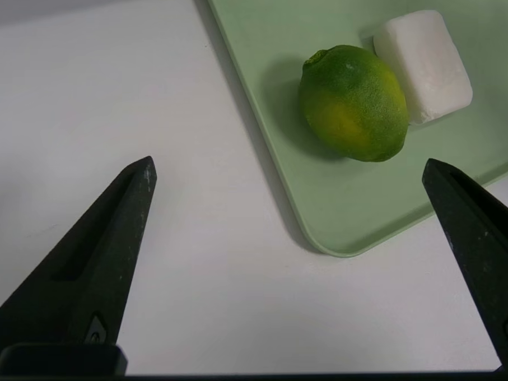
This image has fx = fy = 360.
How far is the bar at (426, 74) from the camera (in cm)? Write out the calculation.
Actual span ~ 8.5 cm
Opposite edges: (401, 16), (444, 115)
Apparent span = sqrt((444 - 401)**2 + (115 - 16)**2) = 108 px
Depth = focal length * actual span / apparent span = 360 * 8.5 / 108 = 28.3 cm
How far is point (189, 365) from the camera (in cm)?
22.5
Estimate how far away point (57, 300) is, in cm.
7.0
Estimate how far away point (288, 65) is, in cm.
27.6
